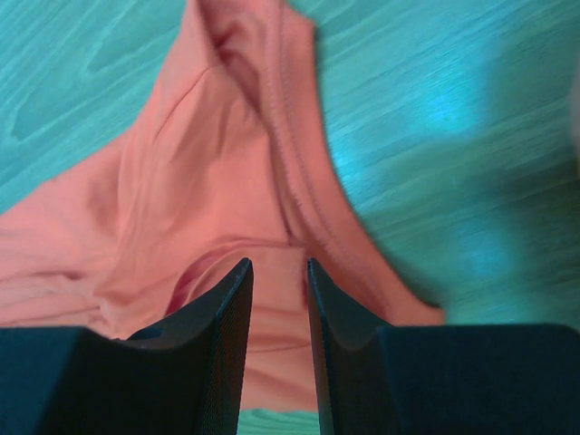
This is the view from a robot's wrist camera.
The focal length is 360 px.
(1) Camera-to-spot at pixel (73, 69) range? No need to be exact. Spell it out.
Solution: twenty-seven centimetres
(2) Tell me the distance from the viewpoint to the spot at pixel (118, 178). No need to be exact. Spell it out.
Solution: twenty-four centimetres
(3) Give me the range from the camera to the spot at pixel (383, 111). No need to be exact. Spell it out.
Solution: nineteen centimetres
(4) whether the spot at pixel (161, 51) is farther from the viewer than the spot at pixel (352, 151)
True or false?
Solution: true
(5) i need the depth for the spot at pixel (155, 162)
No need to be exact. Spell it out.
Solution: twenty-two centimetres
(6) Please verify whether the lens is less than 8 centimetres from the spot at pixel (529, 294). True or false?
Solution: false
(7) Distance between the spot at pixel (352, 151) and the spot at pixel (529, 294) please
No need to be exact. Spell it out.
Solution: twelve centimetres
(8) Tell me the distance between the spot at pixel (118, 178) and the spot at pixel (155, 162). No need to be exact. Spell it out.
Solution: four centimetres
